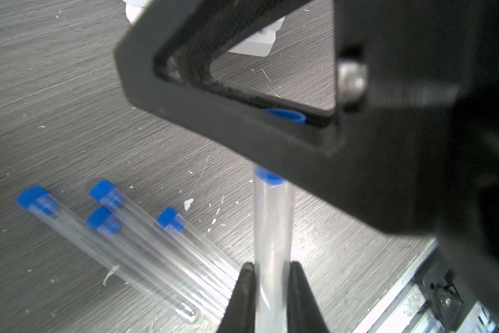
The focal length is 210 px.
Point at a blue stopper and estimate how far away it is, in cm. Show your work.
Position in the image: (166, 219)
Endpoints: (162, 212), (180, 230)
Size in pixels = sqrt((180 - 162)^2 + (230 - 212)^2) = 25 px
Real size: about 2.1 cm
Distance = focal length * real size / size in pixels = 210 * 2.1 / 25 = 17.6 cm
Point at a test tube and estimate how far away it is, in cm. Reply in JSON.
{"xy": [35, 198], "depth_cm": 15.2}
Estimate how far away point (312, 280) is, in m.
0.213
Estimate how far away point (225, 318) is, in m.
0.064
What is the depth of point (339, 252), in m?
0.227
